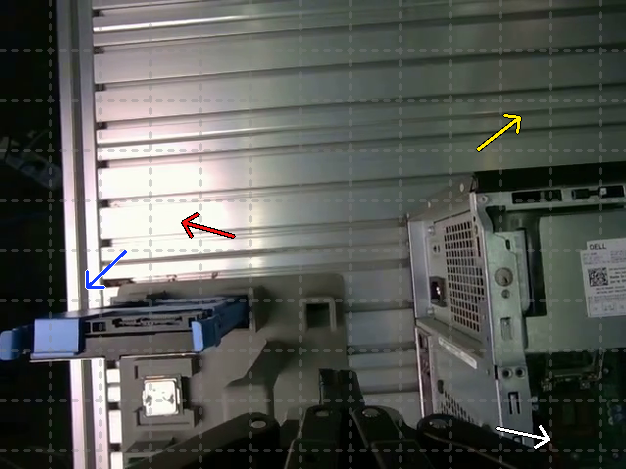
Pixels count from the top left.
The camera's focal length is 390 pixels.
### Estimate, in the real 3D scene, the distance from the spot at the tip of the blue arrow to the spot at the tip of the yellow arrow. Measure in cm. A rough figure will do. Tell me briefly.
Estimated: 46 centimeters.

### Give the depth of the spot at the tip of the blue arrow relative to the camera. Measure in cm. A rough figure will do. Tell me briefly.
It's 38 centimeters away.

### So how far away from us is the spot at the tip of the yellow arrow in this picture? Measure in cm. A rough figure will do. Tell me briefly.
Depth: 38 centimeters.

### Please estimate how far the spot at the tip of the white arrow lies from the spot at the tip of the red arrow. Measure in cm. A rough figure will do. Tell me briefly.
I get 39 centimeters.

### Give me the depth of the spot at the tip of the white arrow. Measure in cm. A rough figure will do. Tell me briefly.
Approximately 34 centimeters.

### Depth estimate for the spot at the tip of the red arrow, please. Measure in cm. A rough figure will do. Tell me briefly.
The camera is 38 centimeters from the spot at the tip of the red arrow.

